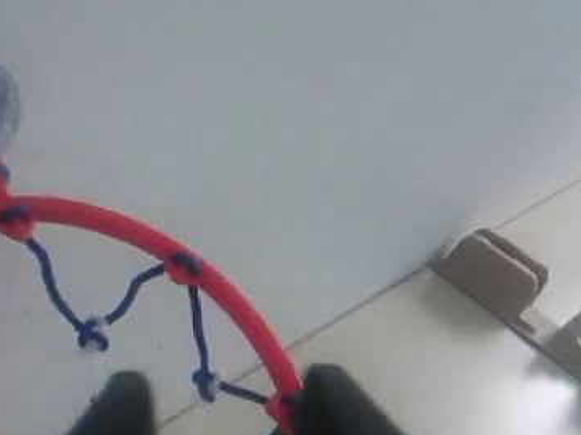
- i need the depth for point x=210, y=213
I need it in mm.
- About 324 mm.
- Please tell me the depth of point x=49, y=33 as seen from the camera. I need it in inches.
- About 7.5 in.
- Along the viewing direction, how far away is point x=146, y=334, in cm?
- About 35.7 cm.
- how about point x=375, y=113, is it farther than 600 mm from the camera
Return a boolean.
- False
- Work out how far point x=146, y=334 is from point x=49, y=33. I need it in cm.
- About 19.2 cm.
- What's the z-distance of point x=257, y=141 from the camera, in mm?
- About 319 mm.
